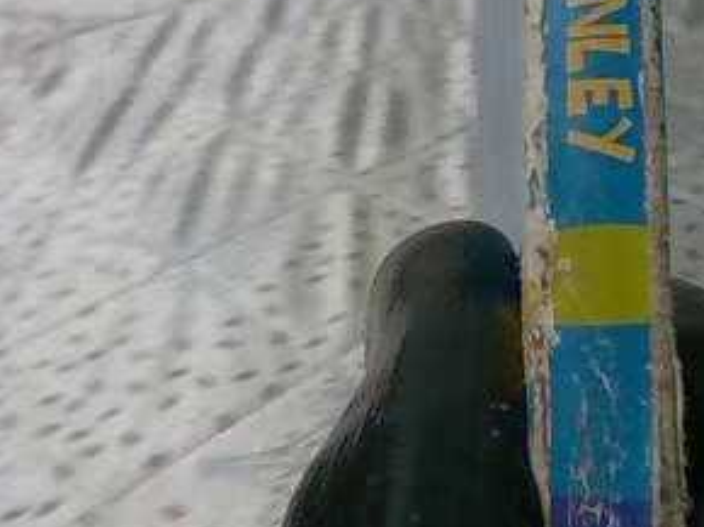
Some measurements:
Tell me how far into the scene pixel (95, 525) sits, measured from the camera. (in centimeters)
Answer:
33.3 cm
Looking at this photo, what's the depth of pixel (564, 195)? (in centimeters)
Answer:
6.6 cm
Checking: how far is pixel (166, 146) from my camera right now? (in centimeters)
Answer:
54.4 cm
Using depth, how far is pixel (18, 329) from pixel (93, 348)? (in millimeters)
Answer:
37 mm
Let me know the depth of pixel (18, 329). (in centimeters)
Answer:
42.2 cm
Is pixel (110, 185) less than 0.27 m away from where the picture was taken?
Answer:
no
